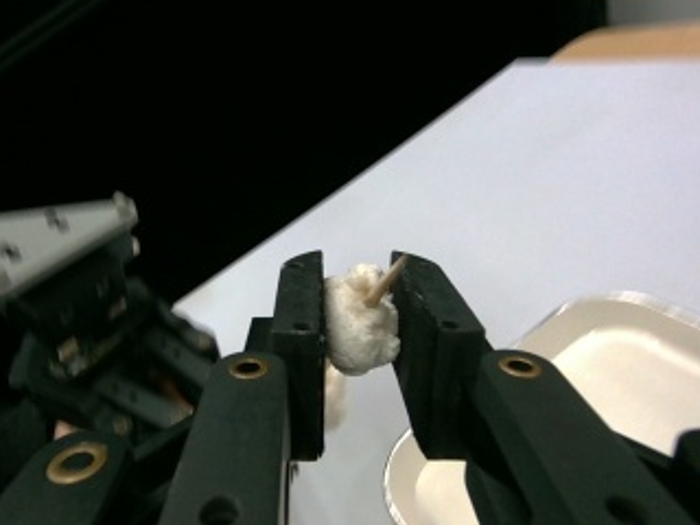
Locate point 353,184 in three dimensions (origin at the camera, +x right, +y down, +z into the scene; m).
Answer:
(0.003, -0.089, 0.549)

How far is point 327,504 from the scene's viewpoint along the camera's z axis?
0.243 m

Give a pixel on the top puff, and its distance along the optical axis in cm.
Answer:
(359, 320), 9.0 cm

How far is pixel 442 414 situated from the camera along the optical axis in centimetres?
8.0

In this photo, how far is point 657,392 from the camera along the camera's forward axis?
208mm

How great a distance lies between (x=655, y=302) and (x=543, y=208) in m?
0.117

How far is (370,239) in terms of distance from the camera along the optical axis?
0.431 metres

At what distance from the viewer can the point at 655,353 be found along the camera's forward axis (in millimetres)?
222

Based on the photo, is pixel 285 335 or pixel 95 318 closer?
pixel 285 335

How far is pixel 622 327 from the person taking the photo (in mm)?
234

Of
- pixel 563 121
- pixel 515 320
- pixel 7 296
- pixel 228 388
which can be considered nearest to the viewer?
pixel 228 388

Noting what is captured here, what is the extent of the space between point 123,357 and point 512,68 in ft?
1.828

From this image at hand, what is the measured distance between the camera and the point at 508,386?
0.069 m

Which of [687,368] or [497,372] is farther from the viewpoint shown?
[687,368]

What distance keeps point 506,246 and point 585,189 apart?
68 millimetres

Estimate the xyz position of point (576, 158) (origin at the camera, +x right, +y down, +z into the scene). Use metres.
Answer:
(0.171, -0.079, 0.373)

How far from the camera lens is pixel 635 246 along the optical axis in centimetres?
27.9

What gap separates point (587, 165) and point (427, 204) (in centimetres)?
12.8
